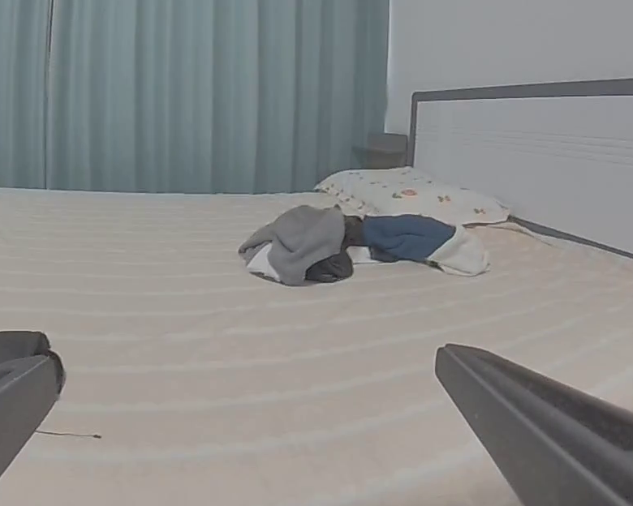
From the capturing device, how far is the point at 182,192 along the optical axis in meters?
1.869

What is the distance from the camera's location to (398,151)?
1.944 m

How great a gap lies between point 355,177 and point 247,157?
0.598m

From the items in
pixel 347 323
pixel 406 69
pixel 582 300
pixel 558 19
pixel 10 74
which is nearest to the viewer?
pixel 347 323

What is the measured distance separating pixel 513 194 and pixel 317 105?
105.2cm

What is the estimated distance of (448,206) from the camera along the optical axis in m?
1.282

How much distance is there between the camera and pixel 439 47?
64.39 inches

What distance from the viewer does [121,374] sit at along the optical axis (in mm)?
485

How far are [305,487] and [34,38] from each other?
1965mm

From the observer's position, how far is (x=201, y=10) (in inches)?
64.63

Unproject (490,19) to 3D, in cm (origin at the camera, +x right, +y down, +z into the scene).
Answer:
(65.5, -78.9, 132.2)

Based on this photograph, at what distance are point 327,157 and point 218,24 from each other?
844 millimetres

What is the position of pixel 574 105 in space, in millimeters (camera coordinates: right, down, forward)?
(737, -368, 1063)

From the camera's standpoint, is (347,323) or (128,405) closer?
(128,405)

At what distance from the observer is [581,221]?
1.095m

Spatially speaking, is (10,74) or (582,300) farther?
(10,74)

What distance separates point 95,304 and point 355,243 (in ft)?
1.884

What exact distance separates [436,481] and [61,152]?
1.865 meters

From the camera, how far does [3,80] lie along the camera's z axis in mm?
1425

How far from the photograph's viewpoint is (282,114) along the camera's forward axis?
1.931 metres

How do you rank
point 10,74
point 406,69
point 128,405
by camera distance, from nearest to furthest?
1. point 128,405
2. point 10,74
3. point 406,69

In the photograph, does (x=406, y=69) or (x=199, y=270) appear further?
(x=406, y=69)

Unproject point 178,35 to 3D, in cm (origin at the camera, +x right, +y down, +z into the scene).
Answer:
(-60.4, -96.6, 164.4)
